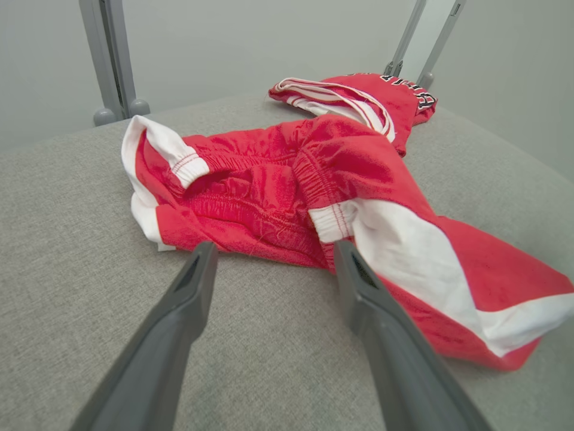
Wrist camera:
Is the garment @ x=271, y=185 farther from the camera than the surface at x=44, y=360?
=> yes
